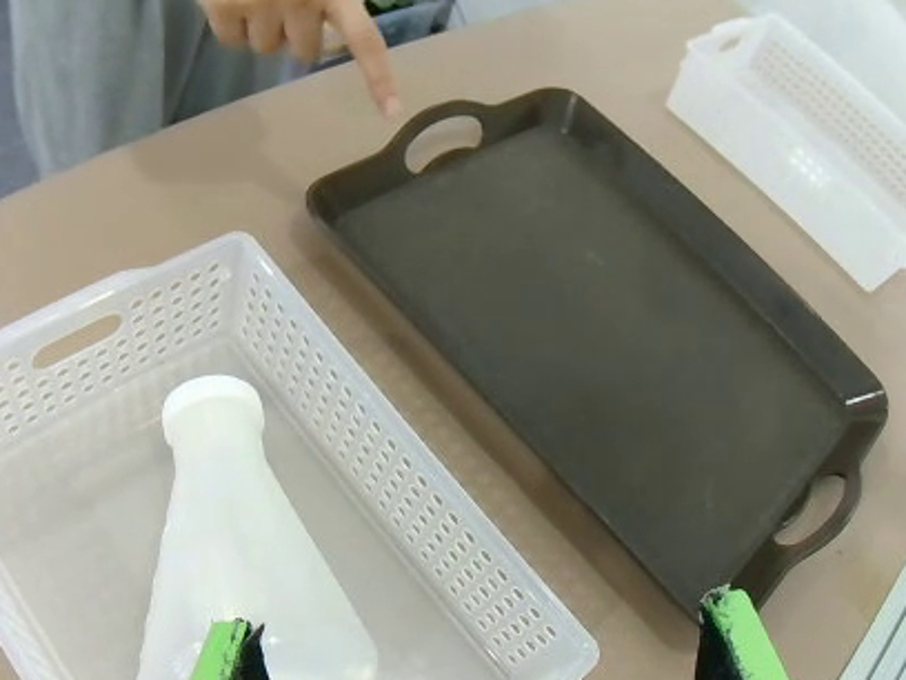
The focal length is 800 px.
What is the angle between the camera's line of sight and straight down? 38 deg
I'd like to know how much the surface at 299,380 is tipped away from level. 86 deg
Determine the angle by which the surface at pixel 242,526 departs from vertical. 69 deg
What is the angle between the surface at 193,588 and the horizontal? 19 deg
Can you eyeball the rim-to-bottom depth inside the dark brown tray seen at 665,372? 0.9 inches
